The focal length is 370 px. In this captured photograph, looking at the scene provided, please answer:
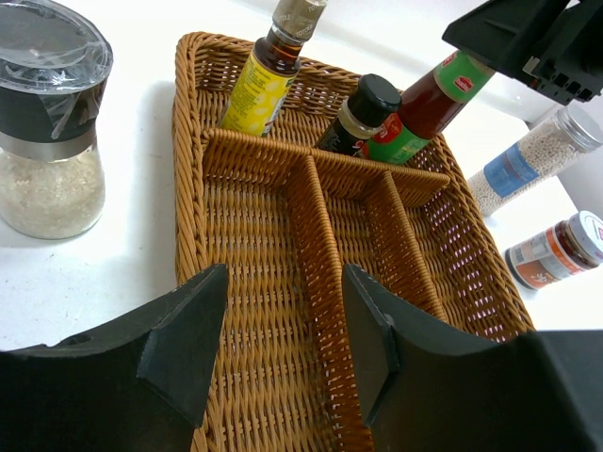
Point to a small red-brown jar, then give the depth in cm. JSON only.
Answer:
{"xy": [556, 252], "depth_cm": 41.0}

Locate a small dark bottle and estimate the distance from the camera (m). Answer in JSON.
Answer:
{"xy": [361, 115], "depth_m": 0.304}

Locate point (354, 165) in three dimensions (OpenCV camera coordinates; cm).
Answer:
(5.3, -5.9, 32.7)

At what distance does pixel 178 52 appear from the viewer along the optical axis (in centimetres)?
29.7

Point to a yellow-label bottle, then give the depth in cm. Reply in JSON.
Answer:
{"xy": [256, 83], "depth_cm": 26.7}

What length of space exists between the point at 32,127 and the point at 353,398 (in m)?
0.231

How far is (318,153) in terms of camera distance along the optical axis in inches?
12.15

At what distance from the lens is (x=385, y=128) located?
356 mm

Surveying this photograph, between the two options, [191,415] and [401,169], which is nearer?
[191,415]

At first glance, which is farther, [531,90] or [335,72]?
[531,90]

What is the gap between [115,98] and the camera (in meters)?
0.324

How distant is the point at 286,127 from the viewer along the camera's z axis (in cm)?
39.0

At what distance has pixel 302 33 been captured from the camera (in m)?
0.240

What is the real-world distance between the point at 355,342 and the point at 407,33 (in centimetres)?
60.6

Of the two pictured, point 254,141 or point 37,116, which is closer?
point 37,116

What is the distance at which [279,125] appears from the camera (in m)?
0.388

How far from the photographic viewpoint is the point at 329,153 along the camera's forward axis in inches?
12.33

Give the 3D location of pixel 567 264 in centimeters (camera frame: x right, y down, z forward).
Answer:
(30.5, 3.7, 40.5)

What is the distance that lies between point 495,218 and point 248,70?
1.322 ft

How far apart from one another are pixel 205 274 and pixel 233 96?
0.660 feet
